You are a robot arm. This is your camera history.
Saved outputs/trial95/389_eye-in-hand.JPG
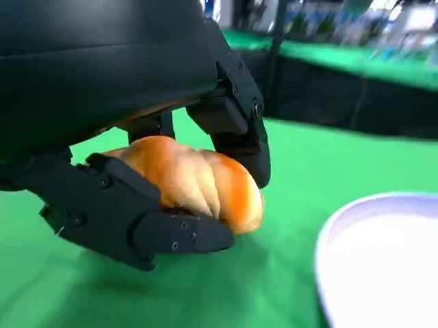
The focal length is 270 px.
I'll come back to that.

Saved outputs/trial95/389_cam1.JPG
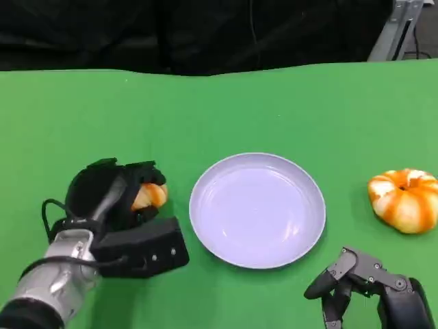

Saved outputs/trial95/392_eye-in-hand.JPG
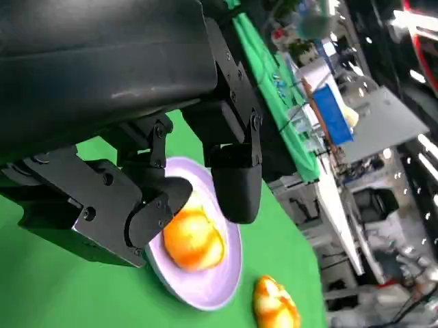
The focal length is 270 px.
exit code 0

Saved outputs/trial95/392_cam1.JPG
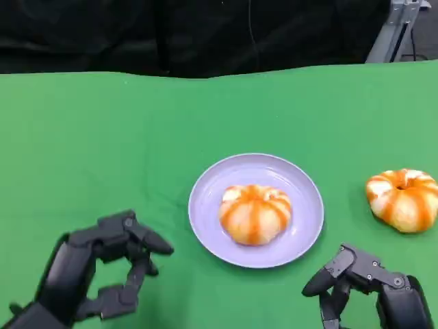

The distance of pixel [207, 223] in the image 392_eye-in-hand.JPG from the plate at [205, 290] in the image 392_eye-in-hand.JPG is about 8.9 cm.
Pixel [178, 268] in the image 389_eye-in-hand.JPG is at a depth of 16.4 cm.
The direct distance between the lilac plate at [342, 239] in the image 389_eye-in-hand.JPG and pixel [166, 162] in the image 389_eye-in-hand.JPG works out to 12.8 cm.
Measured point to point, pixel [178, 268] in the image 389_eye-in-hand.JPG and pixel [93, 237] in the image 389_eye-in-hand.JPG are 8.9 cm apart.
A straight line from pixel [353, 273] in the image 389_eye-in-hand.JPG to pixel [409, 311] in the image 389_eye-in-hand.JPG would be 3.1 cm long.
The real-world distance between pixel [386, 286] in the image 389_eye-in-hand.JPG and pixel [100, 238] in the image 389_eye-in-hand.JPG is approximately 15.9 cm.
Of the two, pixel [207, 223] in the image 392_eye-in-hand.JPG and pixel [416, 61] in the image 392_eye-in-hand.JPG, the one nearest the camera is pixel [207, 223] in the image 392_eye-in-hand.JPG.
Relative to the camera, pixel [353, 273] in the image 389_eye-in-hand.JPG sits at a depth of 15.9 cm.
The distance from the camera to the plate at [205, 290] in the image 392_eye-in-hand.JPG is 33.7 cm.
